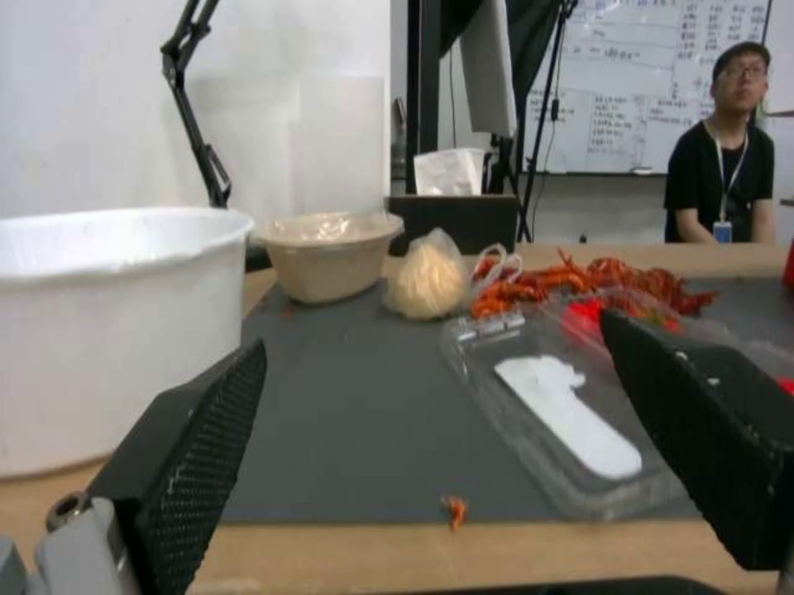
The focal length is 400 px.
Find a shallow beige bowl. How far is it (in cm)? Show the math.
Location: (327, 254)
Opposite edges: (273, 263), (387, 249)
Apparent size = √((387 - 273)² + (263 - 249)²) = 115 px
Actual size ≈ 13.2 cm
Distance from the camera = focal length × actual size / apparent size = 400 × 13.2 / 115 = 45.9 cm
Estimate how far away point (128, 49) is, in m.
0.688
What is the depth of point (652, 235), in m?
2.810
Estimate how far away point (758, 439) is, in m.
0.070
